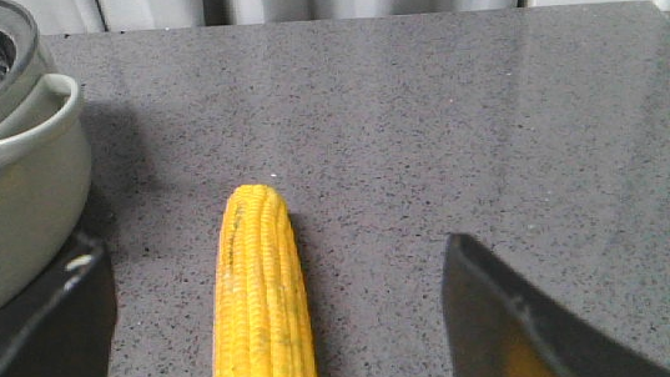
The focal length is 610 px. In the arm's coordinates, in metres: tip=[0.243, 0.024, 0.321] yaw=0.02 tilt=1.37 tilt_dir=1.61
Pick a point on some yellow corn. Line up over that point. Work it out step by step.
Yellow corn: pixel (263, 356)
Spot straight below the gripper: below the image
Offset right in the image ≈ -0.021 m
Offset up in the image ≈ 0.093 m
Image right, in the arm's axes = (cos(yaw), sin(yaw)) = (cos(0.02), sin(0.02)) = (1.000, 0.020)
Image up, in the arm's axes = (-sin(yaw), cos(yaw)) = (-0.020, 1.000)
Move = offset right · image right + offset up · image up = -0.021 · (1.000, 0.020) + 0.093 · (-0.020, 1.000) = (-0.023, 0.093) m
Target = tip + move = (0.243, 0.024) + (-0.023, 0.093) = (0.220, 0.117) m
Length of the move = √((-0.023)² + 0.093²) = 0.096 m
Already lined up (within 0.02 m)? 0.096 ≥ 0.02, so no
